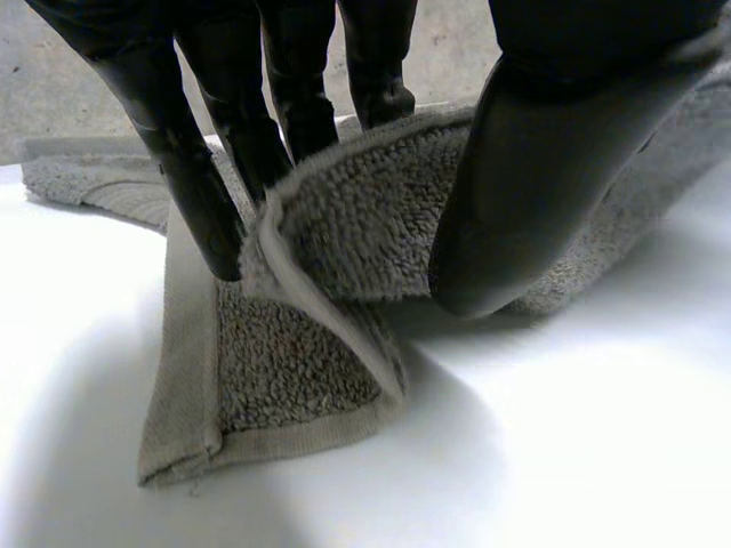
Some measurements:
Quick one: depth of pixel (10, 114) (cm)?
Roughly 51.1 centimetres from the viewpoint.
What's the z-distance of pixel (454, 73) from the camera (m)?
Approximately 0.836 metres.
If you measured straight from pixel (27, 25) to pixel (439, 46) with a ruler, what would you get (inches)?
Estimated: 23.8 inches.
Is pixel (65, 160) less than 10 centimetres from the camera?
no
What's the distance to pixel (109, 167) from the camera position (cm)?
Around 30.0 centimetres.
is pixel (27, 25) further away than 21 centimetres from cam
yes
